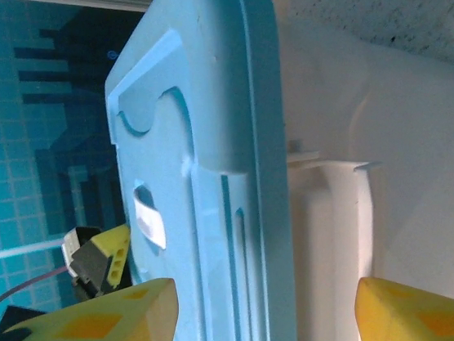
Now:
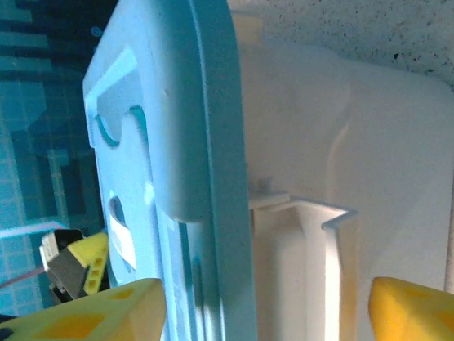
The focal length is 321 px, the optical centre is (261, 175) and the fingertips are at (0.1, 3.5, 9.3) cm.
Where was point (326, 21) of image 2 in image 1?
[326, 18]
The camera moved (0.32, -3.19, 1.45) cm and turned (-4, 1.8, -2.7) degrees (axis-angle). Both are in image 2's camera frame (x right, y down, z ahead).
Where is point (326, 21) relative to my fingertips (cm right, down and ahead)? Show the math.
In image 1: (326, 18)
Lens distortion: small
With the camera's turn undone = (326, 18) rotated by (4, -1.8, 2.7) degrees = (326, -7)
Disparity in y = -7 - 21 = -28 px
Pixels from centre = -7 - 175 = -182 px
Depth = (focal length · move down - pixels from centre · move ahead) / disparity = (321 · (-3.19) - (-182) · 1.45) / (-28) = (-1023.99 - (-263.9)) / (-28) = -760.09 / (-28) = 27.1 cm
Right of the camera = (x - centre x) · depth / focal length = (326 - 261) · 27.1 / 321 = 5.5 cm
Down from the camera = (y - centre y) · depth / focal length = (21 - 175) · 27.1 / 321 = -13.0 cm
Offset = (right, down, depth) - fingertips = (5.5, -13.0, 27.1) - (0.1, 3.5, 9.3) = (5.4, -16.5, 17.8) cm
Between the fingers? no
